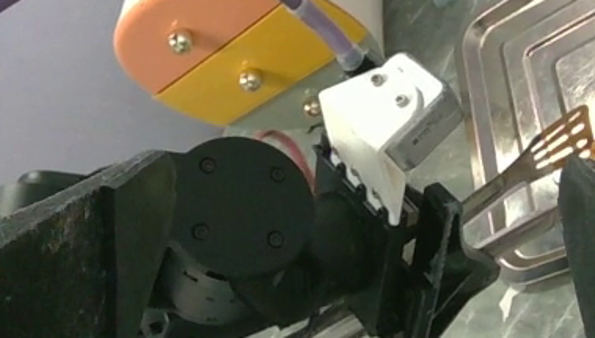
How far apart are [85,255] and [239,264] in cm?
13.8

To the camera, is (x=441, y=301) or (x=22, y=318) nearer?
(x=22, y=318)

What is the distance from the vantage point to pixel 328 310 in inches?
15.12

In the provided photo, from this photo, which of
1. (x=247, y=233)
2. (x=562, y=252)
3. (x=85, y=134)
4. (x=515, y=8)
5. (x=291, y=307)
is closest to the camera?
(x=247, y=233)

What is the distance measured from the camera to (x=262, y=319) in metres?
0.33

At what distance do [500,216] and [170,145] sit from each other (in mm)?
502

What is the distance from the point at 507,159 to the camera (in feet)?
1.77

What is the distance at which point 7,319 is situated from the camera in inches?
3.76

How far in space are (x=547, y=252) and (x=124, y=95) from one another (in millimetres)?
572

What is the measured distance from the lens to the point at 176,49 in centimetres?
59.4

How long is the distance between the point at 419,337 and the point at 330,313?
5.0 centimetres

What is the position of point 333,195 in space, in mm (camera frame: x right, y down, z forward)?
(20, 13, 360)

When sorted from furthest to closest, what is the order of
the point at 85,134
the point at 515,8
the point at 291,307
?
the point at 85,134 > the point at 515,8 > the point at 291,307

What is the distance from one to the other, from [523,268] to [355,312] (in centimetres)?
17.6

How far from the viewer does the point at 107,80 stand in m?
0.86

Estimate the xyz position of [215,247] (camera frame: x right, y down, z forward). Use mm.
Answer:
(-28, 27, 253)

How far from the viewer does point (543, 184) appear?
507mm

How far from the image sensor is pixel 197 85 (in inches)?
25.96

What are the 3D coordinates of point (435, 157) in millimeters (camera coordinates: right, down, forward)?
(125, -10, 607)

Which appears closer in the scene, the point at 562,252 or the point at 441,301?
the point at 441,301

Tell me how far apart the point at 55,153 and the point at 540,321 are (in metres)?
0.59

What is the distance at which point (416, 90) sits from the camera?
0.30m
